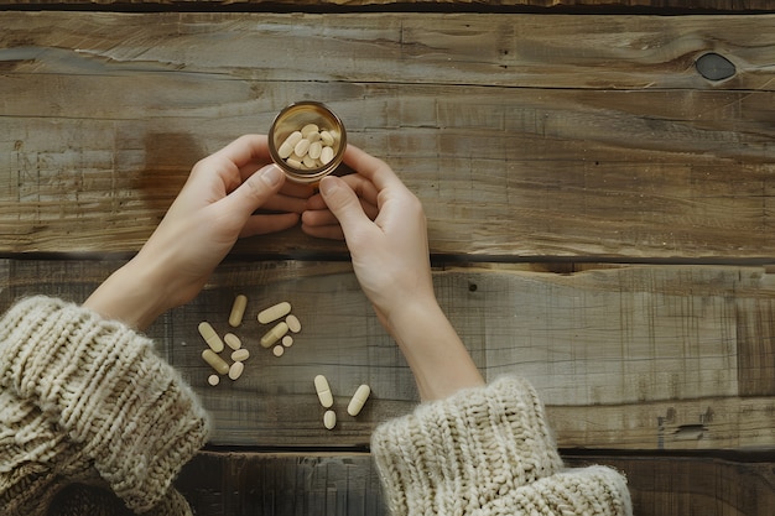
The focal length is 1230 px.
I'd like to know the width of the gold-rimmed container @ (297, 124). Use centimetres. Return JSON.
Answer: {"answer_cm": 5.6}
